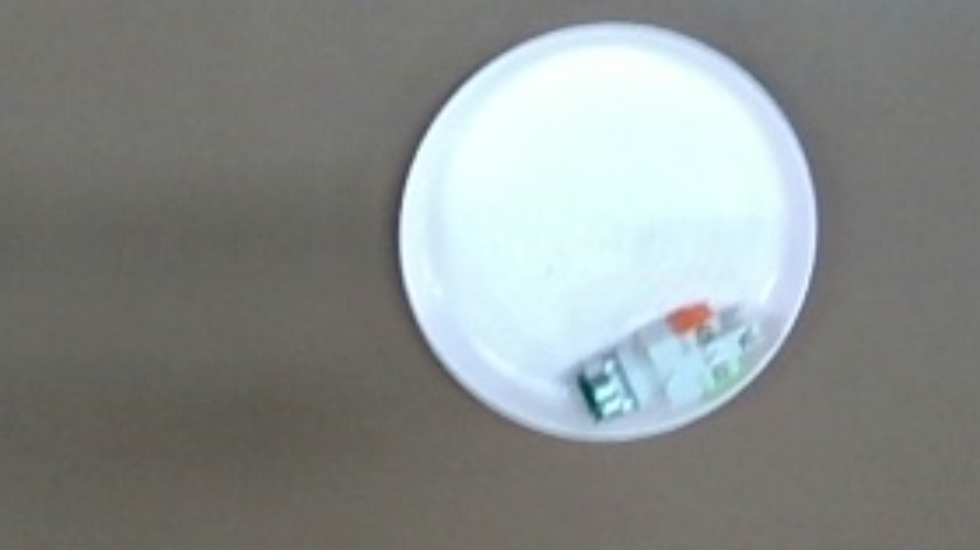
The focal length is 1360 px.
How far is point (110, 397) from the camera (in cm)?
63.1
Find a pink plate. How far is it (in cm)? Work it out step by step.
Pixel: (547, 190)
Edge pixels: (400, 232), (817, 232)
Span in pixels = 817 − 400 = 417 px
Physical span ≈ 18.7 cm
Distance from the camera = focal length × physical span ÷ span in pixels = 1360 × 18.7 ÷ 417 = 61.0 cm
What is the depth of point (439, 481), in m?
0.64
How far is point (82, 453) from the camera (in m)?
0.64
